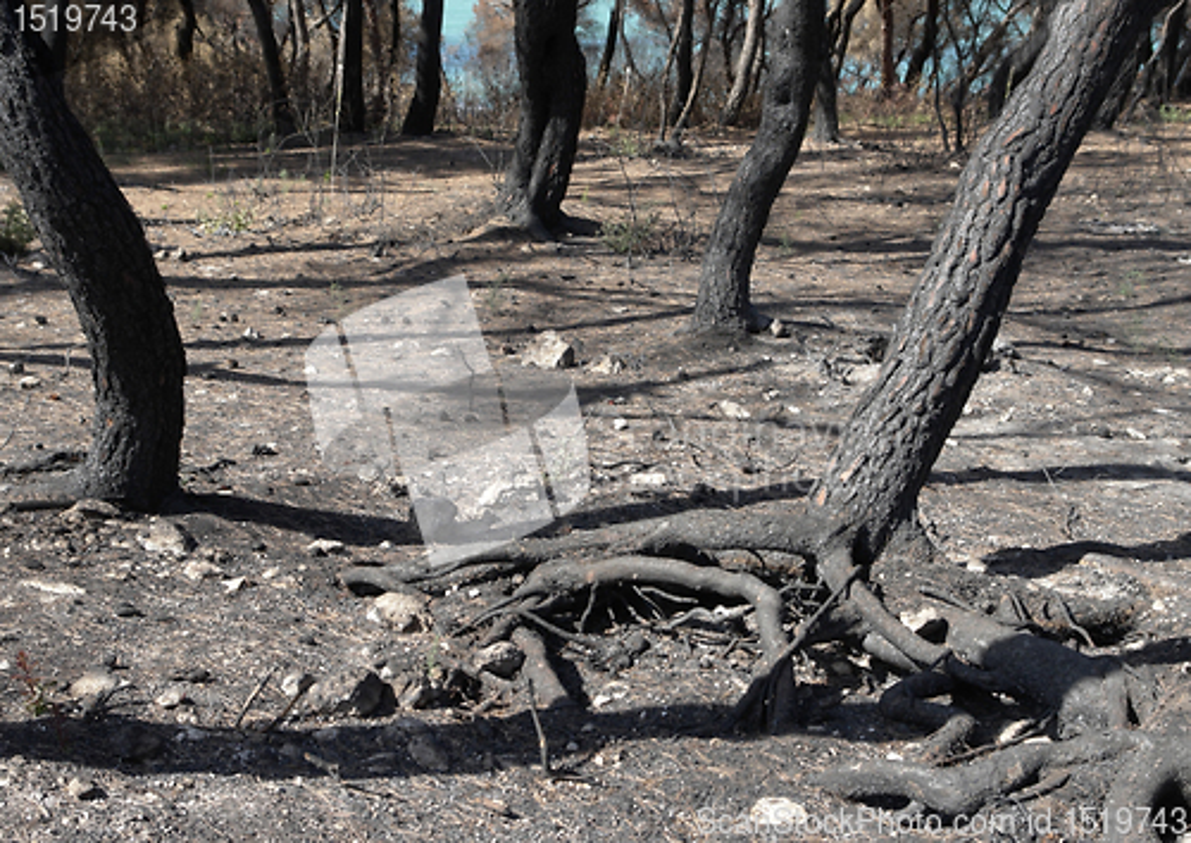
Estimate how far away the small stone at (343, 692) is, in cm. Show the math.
Edges: (306, 693), (383, 696)
Real size ≈ 20.4 cm
Size in the image = √((383 - 306)² + (696 - 693)²) = 77 px
Focal length ≈ 1000 px
Distance = focal length × real size / size in the image = 1000 × 20.4 / 77 = 264.9 cm
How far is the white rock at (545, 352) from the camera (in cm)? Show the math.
Edges: (521, 356), (575, 355)
Real size ≈ 30.9 cm
Size in the image = √((575 - 521)² + (356 - 355)²) = 54 px
Distance = focal length × real size / size in the image = 1000 × 30.9 / 54 = 572.2 cm
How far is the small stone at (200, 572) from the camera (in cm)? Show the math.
Edges: (182, 570), (223, 572)
Real size ≈ 13.3 cm
Size in the image = √((223 - 182)² + (572 - 570)²) = 41 px
Distance = focal length × real size / size in the image = 1000 × 13.3 / 41 = 324.4 cm
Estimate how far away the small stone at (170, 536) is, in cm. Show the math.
Edges: (141, 534), (196, 545)
Real size ≈ 19.3 cm
Size in the image = √((196 - 141)² + (545 - 534)²) = 56 px
Distance = focal length × real size / size in the image = 1000 × 19.3 / 56 = 344.6 cm
